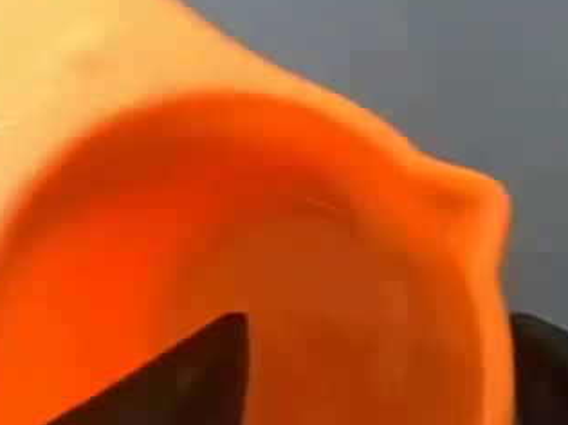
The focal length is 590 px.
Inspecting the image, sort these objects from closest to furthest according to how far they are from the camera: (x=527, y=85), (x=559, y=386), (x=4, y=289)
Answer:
(x=559, y=386), (x=4, y=289), (x=527, y=85)

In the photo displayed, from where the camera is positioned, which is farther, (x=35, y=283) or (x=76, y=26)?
(x=76, y=26)

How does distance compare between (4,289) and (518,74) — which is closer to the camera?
(4,289)

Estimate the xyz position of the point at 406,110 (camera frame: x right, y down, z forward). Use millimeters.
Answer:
(29, -24, 136)

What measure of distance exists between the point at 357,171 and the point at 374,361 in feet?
0.131

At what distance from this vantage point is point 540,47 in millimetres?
131

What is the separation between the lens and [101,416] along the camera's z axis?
0.222 feet

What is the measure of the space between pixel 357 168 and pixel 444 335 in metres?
0.034

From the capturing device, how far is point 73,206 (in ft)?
0.352

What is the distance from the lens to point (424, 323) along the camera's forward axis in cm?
11.1

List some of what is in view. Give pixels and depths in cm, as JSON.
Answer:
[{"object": "orange cup", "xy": [307, 307], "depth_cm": 12.1}]

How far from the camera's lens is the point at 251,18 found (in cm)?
15.5

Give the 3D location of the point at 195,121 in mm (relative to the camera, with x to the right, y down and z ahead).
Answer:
(-15, -15, 102)

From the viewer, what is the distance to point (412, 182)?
0.300 feet

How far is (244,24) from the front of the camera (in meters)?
0.155

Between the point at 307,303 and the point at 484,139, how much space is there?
5.4 cm

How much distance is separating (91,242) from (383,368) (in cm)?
6.2

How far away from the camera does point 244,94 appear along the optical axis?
97mm
